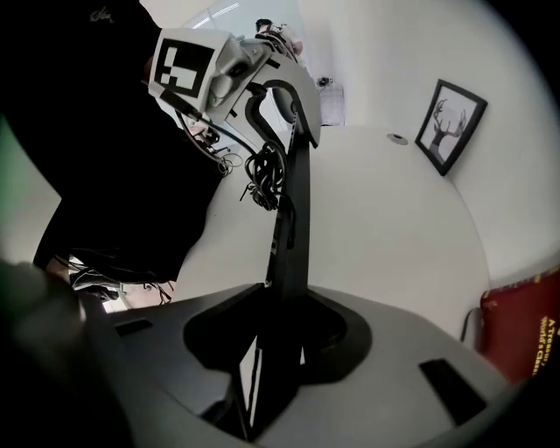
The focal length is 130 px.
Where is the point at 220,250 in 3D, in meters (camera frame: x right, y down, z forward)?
(-0.108, 0.054, 0.223)

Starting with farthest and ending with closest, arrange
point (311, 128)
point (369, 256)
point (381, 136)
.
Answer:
1. point (381, 136)
2. point (369, 256)
3. point (311, 128)

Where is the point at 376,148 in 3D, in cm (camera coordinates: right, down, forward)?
(24.7, -18.6, 26.8)

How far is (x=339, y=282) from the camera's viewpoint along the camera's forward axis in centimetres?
15.1

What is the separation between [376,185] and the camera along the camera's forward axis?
21.2 centimetres

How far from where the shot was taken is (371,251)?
158 mm

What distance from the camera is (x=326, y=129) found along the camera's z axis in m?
0.365

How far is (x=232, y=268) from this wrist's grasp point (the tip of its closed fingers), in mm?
118

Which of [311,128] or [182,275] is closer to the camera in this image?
[311,128]

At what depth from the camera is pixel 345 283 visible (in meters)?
0.148

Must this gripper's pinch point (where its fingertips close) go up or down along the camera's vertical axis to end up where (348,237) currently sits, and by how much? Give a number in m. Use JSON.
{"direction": "up", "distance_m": 0.029}

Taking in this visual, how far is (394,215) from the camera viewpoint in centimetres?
17.3

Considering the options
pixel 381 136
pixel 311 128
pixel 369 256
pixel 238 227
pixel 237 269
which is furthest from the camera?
pixel 381 136

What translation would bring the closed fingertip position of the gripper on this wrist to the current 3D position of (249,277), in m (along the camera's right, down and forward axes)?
(-0.038, 0.031, 0.077)

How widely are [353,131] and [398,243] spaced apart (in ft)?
1.189

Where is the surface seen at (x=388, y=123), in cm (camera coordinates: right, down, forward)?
(47.2, -42.6, 40.2)

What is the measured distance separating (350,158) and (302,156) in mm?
210

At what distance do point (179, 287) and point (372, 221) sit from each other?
35.6 centimetres

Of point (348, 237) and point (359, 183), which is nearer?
point (348, 237)

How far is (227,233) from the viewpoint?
0.240 m

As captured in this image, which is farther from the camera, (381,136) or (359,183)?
(381,136)

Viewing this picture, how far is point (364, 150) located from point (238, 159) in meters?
0.358

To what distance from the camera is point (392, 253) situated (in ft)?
0.485

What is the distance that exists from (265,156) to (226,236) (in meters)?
0.175

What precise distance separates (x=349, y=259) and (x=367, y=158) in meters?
0.240

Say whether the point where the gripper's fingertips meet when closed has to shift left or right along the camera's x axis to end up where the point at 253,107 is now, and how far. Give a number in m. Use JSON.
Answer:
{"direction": "left", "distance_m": 0.023}

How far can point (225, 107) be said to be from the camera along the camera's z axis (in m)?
0.116
